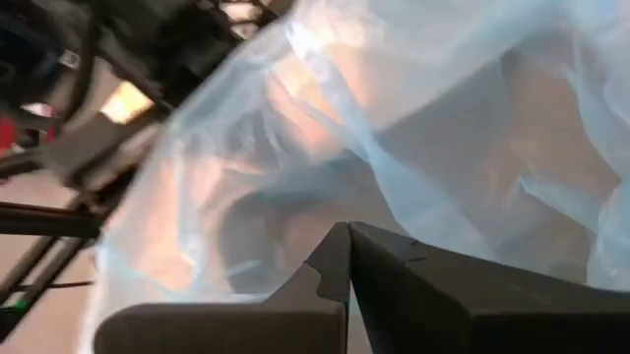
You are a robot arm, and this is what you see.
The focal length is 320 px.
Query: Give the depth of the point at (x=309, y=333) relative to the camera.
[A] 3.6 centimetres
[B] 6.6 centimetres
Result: [A] 3.6 centimetres
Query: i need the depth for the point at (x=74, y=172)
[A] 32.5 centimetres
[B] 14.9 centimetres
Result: [B] 14.9 centimetres
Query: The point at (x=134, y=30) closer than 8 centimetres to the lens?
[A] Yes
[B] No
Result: [B] No
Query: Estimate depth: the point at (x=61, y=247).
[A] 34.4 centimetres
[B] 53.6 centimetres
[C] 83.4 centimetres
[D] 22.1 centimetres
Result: [B] 53.6 centimetres
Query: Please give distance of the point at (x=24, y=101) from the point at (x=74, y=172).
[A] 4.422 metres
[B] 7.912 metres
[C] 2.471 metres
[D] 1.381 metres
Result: [C] 2.471 metres
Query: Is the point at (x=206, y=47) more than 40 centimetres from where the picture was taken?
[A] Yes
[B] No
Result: [B] No
